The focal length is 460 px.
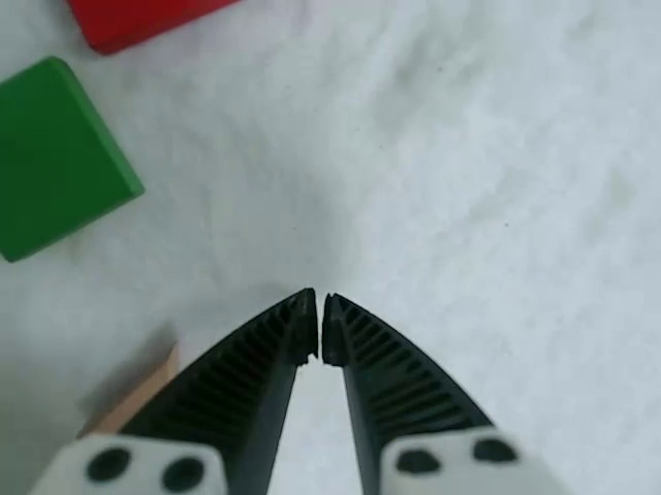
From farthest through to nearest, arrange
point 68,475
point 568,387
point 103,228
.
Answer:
point 568,387
point 103,228
point 68,475

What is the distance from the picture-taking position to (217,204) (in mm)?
120

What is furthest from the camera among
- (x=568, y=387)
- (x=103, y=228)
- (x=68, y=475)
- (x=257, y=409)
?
(x=568, y=387)

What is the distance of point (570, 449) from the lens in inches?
5.61

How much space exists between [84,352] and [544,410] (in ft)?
0.427

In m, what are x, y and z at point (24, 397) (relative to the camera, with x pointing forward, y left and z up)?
(0.119, 0.081, -0.038)

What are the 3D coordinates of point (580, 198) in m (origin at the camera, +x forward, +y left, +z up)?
(0.134, -0.069, 0.014)

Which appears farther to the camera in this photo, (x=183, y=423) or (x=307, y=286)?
(x=307, y=286)

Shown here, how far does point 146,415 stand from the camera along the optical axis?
84mm

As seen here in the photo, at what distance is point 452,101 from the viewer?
12.5 cm

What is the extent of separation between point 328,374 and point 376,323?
0.096 ft

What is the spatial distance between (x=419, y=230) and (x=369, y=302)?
0.080 feet

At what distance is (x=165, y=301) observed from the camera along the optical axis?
0.396 ft

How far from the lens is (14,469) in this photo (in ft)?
0.397

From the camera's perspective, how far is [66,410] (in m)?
0.121

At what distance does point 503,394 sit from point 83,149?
0.420 ft

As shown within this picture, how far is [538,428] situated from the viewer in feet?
0.460

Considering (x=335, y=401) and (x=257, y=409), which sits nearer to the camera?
(x=257, y=409)

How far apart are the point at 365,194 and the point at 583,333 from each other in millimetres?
78

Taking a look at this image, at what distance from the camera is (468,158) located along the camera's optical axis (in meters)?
0.128

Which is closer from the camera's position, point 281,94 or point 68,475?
point 68,475

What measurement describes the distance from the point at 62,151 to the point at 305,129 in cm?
5.6

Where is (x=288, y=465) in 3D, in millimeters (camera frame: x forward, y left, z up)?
(132, 15, -62)
